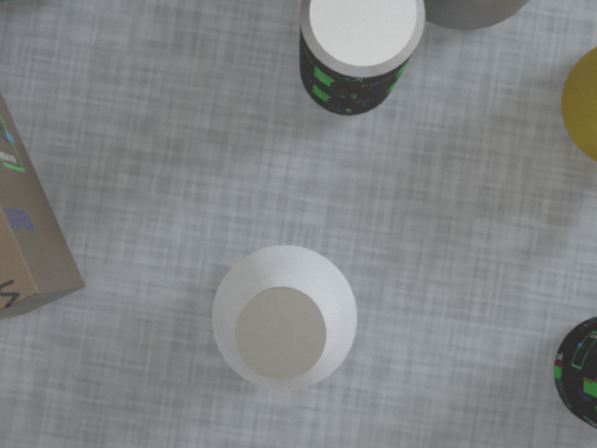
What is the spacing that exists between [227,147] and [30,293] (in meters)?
0.15

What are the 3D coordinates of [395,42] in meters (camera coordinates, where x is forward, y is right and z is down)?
(0.454, 0.041, -0.076)

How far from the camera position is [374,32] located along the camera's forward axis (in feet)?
1.49

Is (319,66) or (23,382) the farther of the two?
(23,382)

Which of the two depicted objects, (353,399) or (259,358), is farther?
(353,399)

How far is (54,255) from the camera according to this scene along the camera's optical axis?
54.3 cm

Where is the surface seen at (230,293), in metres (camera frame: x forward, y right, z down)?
(0.429, -0.027, 0.028)

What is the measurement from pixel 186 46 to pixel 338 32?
15.6 centimetres

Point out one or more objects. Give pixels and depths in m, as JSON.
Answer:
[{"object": "bottle", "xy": [284, 317], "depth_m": 0.354}]

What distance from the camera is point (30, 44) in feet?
1.93

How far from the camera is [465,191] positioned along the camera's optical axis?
1.925ft

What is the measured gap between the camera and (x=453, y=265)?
58.6 centimetres

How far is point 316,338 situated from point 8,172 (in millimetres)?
232

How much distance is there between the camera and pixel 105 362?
58.4cm

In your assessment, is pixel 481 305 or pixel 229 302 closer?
pixel 229 302

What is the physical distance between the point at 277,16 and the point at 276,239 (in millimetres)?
121

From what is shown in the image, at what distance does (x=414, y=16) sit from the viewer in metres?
0.46

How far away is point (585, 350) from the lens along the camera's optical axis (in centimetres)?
53.0
